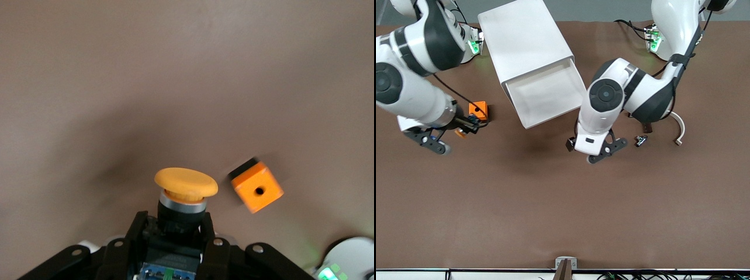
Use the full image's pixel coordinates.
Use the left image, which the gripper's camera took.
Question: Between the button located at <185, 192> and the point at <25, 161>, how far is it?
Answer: 480 mm

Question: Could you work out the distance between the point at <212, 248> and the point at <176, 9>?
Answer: 413 mm

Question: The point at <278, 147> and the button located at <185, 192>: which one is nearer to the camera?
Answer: the button located at <185, 192>

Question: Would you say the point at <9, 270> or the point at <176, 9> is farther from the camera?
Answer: the point at <9, 270>

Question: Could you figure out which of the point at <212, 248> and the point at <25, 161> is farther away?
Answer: the point at <25, 161>

